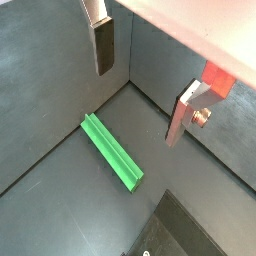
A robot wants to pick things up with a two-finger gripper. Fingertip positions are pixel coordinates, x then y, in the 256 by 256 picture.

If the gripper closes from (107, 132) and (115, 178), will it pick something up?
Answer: No

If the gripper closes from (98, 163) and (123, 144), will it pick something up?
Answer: Yes

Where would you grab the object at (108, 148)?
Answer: [[99, 163], [120, 140]]

